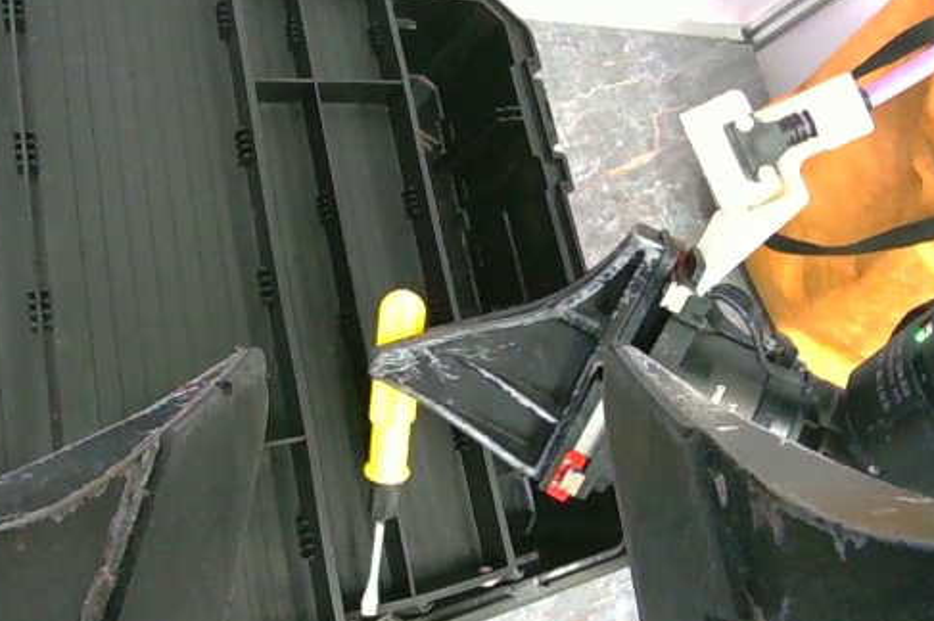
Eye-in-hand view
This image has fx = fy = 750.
1. What is the depth gap between the gripper fingertips and the toolbox at pixel (x=135, y=140), along the approach direction only (meters)? Just the number.
0.18
2. What is the depth gap between the gripper fingertips and the screwdriver at pixel (x=403, y=313), along the approach direction only (meters)? Just the number.
0.11
3. For the toolbox at pixel (x=135, y=140), what's the left/right correction for the gripper (meters)?
left: 0.14
